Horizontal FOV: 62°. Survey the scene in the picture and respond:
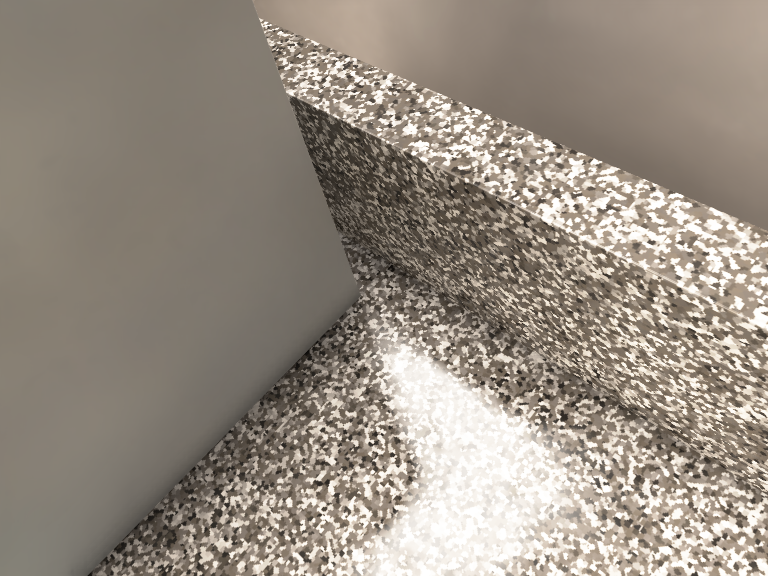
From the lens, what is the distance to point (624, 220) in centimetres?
43.5

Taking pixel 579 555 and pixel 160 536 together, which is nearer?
pixel 579 555

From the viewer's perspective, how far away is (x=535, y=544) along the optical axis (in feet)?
1.691

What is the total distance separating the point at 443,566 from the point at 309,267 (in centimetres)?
28.2

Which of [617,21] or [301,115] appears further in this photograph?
[617,21]

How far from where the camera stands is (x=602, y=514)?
51.9cm

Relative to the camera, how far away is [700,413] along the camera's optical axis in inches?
19.18

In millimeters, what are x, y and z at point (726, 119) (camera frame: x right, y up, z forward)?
(352, 173, 654)

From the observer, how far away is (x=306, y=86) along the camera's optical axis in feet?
1.908

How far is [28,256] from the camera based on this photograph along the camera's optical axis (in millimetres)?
376

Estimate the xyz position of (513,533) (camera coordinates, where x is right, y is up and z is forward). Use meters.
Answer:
(0.106, -0.202, 0.523)

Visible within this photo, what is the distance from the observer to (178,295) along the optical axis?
482 mm

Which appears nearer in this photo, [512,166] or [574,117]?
[512,166]

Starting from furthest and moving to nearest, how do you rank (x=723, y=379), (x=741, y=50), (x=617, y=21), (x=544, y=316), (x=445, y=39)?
(x=445, y=39)
(x=617, y=21)
(x=741, y=50)
(x=544, y=316)
(x=723, y=379)

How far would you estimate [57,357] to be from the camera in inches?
16.79

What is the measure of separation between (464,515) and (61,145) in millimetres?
411

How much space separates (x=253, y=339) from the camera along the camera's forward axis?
0.578 m

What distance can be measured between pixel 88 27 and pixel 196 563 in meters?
0.436

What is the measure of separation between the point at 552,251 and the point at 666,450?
21.3 cm

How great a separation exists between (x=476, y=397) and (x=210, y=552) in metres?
0.274

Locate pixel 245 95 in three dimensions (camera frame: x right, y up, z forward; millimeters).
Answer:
(-95, 133, 438)

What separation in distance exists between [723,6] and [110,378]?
2.007 feet

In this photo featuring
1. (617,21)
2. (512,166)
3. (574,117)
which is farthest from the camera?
(574,117)
